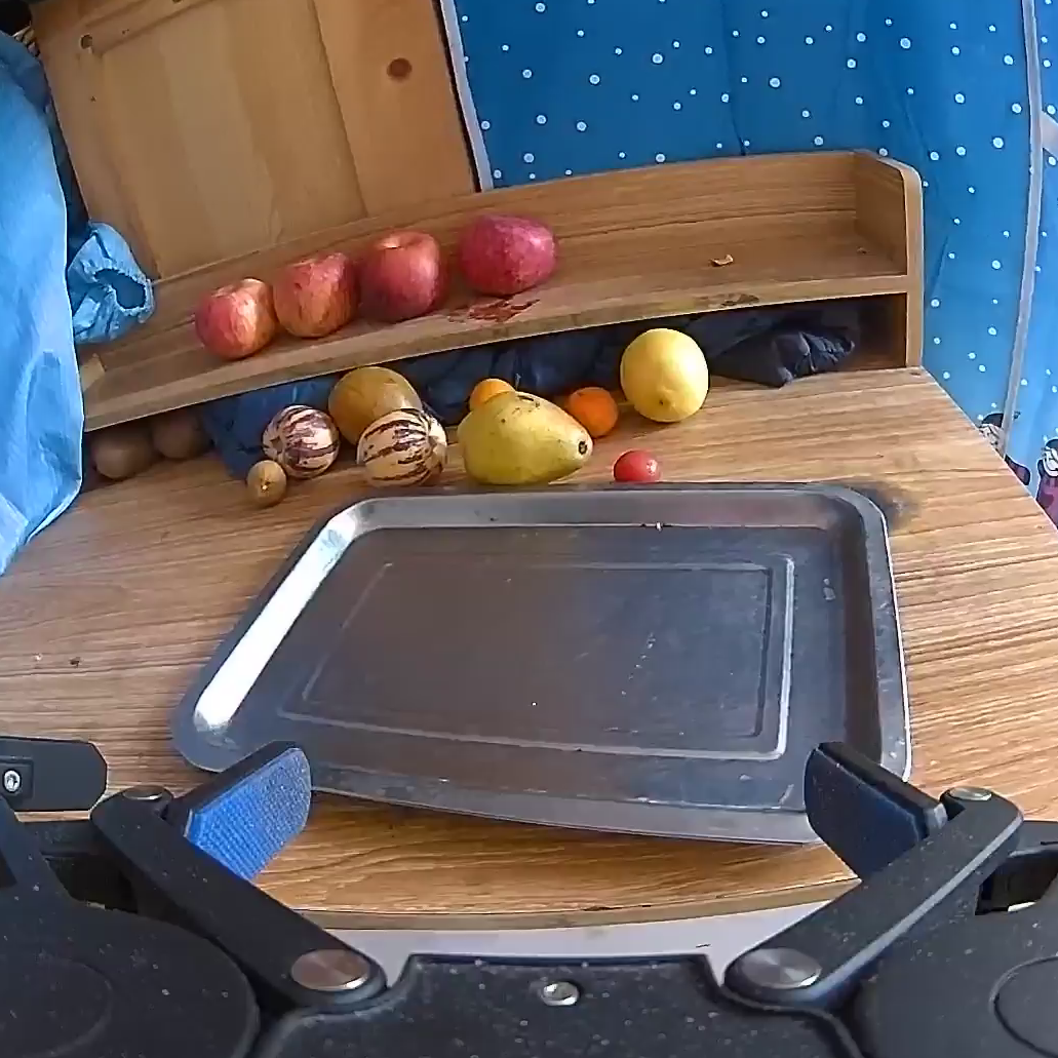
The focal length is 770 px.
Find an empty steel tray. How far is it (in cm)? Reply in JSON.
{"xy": [877, 637], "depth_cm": 28.1}
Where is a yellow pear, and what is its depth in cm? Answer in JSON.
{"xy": [518, 442], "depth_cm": 40.6}
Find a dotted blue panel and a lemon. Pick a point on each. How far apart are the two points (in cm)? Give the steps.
Dotted blue panel: pixel (754, 42), depth ≈ 44.9 cm
Lemon: pixel (664, 376), depth ≈ 44.4 cm
Offset in the image plane ≈ 27.6 cm
Depth offset = 44.9 - 44.4 = 0.5 cm
Total distance = √(offset in the image plane² + depth offset²) = √(27.6² + 0.5²) = 27.6 cm
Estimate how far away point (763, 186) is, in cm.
50.9
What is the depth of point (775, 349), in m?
0.484
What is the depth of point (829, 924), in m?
0.063
